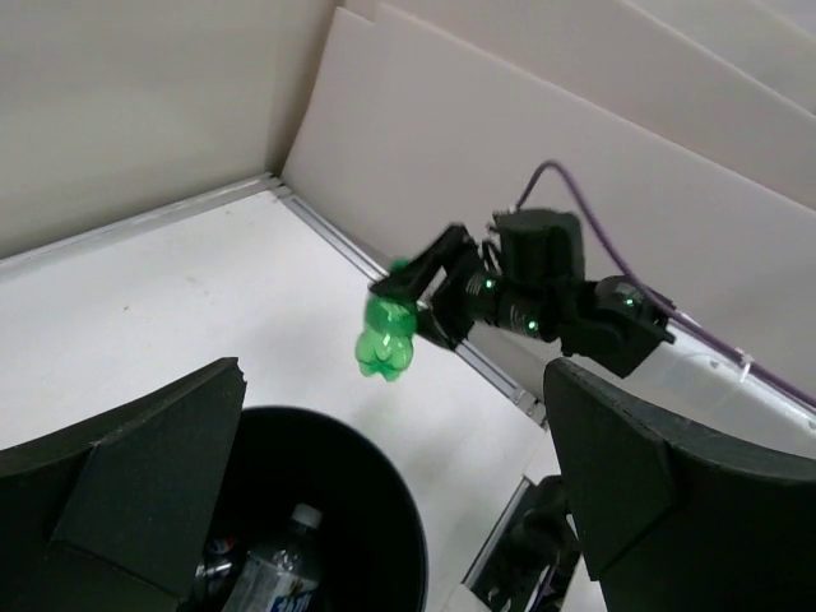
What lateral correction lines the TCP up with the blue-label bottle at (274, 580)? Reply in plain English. The lateral offset of the blue-label bottle at (274, 580) from the gripper fingertips is 11.9 cm to the left.
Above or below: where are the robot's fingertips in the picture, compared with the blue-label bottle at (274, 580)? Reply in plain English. The robot's fingertips appear above the blue-label bottle at (274, 580) in the picture.
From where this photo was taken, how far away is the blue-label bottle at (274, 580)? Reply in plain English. The distance between the lens and the blue-label bottle at (274, 580) is 45.2 cm.
